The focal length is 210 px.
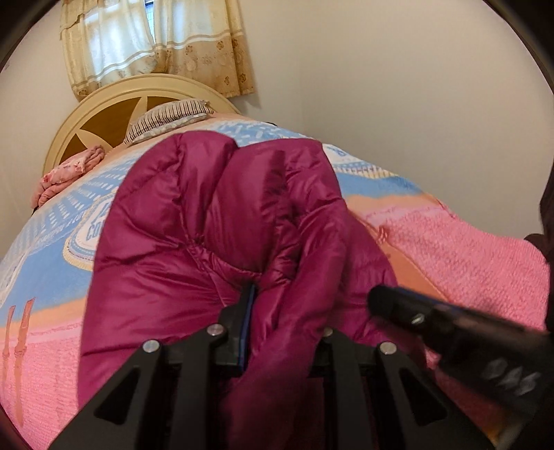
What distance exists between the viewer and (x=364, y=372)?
0.064 m

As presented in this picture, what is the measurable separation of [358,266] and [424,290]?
0.087 meters

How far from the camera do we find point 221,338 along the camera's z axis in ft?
0.243

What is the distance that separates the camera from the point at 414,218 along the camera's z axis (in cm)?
24.5

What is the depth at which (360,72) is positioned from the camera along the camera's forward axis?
951mm

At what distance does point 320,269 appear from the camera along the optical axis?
9.7cm

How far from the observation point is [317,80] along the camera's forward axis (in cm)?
128.6

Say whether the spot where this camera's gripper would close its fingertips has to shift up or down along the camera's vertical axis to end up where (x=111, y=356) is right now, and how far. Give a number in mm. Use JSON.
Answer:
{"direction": "down", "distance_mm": 37}

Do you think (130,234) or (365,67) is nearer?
(130,234)

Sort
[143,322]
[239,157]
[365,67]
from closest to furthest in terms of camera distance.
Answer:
[143,322], [239,157], [365,67]

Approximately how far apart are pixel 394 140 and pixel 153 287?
1.387 m

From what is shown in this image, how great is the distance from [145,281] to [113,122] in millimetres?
1682

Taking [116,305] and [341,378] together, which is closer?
[341,378]

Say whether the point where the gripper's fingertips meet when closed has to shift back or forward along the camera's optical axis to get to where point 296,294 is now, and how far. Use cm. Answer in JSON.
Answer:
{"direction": "back", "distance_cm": 4.1}

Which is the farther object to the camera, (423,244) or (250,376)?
(423,244)

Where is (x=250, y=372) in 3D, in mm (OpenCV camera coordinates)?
(-7, 48, 64)

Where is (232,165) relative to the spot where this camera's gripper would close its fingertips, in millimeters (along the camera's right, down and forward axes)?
(-25, -81, 3)

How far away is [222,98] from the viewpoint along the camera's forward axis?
1.337m

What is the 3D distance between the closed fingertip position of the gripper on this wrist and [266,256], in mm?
26

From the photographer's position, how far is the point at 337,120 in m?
1.367

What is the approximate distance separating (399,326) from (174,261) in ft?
0.469

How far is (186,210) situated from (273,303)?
9.2 cm

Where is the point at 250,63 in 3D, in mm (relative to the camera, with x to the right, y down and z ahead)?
(-165, -1373, 1264)

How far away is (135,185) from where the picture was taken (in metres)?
0.157

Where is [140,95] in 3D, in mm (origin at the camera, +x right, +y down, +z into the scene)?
(-944, -1019, 1057)

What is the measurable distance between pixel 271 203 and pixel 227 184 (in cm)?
3.3

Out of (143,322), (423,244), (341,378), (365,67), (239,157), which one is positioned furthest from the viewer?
(365,67)
